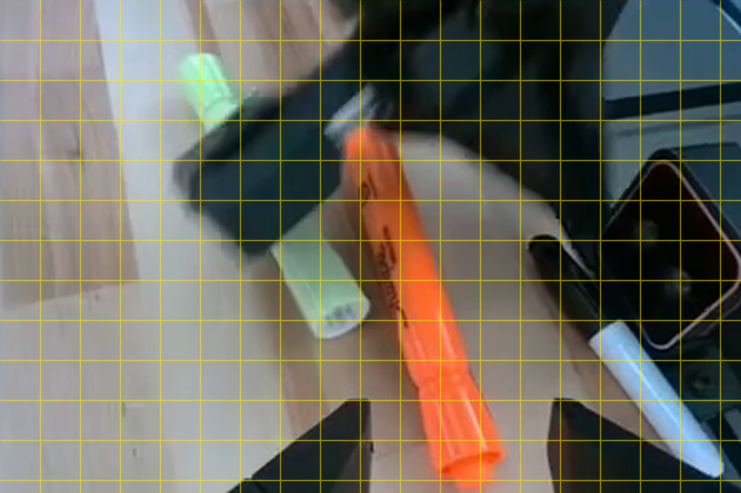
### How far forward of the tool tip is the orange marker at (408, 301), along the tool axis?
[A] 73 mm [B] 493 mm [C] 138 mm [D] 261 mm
[A]

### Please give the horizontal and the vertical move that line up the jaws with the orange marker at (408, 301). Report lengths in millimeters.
left by 10 mm; up by 1 mm

